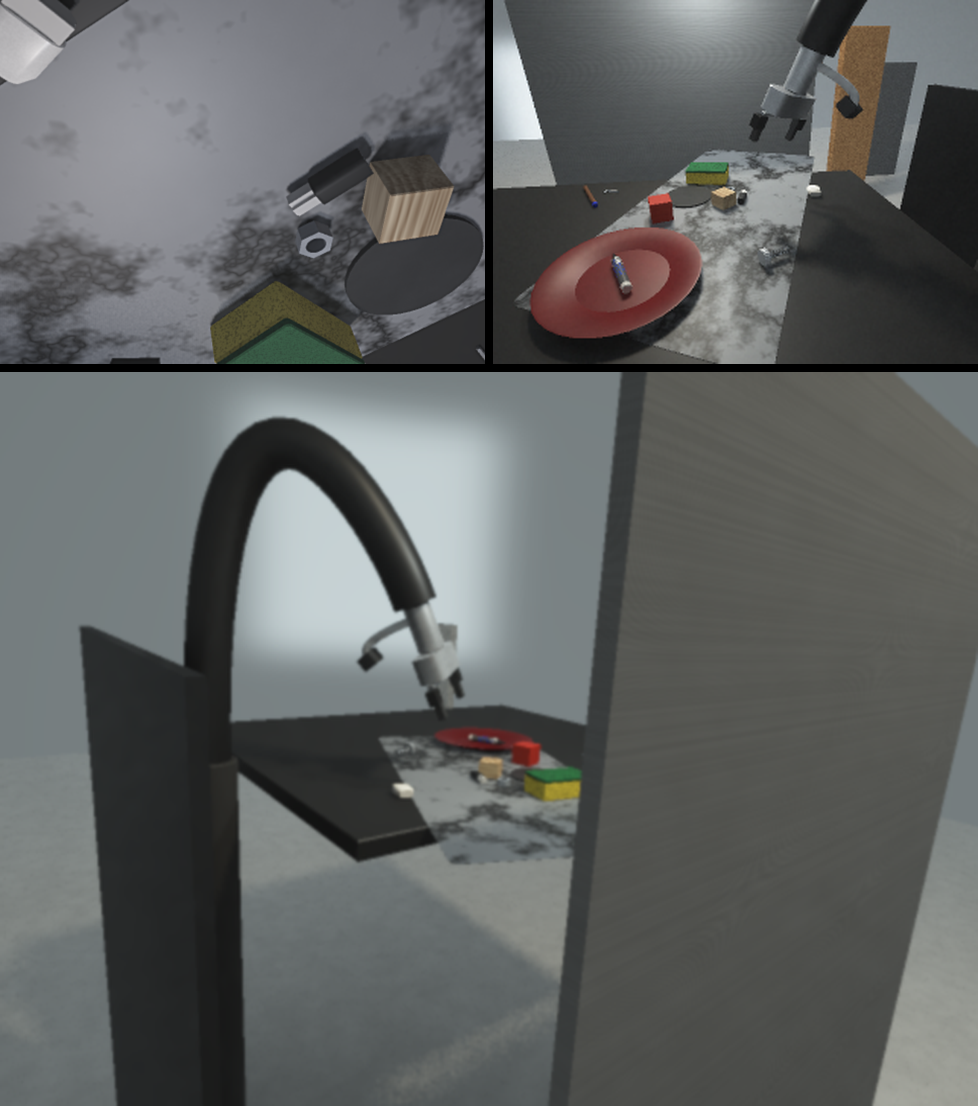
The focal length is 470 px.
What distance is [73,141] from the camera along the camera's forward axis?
0.714 feet

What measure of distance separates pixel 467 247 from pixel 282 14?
21.4 cm

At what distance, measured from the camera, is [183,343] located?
33.4 centimetres

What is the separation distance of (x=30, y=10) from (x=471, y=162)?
0.770 ft

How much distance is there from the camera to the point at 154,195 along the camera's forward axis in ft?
0.805

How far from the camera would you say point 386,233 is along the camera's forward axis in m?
0.251

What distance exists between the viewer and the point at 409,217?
0.805 ft

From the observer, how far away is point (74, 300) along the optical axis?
0.939ft

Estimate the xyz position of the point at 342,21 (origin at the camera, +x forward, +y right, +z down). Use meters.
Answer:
(0.201, 0.043, -0.069)

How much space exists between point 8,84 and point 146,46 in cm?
5.7

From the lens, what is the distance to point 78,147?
0.220 meters

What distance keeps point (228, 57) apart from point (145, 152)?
0.202 feet

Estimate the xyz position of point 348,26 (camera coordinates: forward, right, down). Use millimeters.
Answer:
(203, 47, -68)

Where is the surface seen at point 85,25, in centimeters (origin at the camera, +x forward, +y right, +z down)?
(18.6, -6.1, -6.1)

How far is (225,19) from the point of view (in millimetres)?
193

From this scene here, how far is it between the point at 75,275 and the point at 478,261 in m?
0.268

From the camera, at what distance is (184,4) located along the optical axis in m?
0.186
